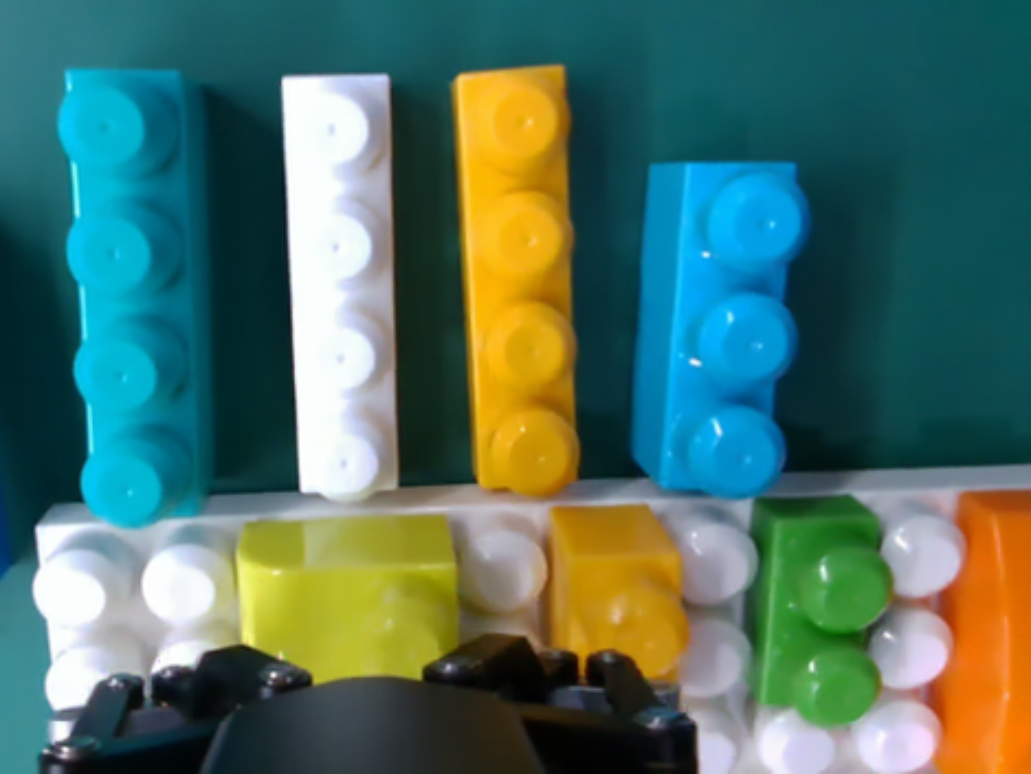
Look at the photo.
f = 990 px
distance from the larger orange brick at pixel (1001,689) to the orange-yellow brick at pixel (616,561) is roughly 12.6 cm
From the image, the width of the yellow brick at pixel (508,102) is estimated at 3.2 cm.
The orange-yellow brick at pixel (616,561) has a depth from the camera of 27.6 cm.
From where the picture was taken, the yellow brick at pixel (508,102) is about 27.3 cm away.
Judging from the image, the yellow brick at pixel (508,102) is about 12.1 cm long.
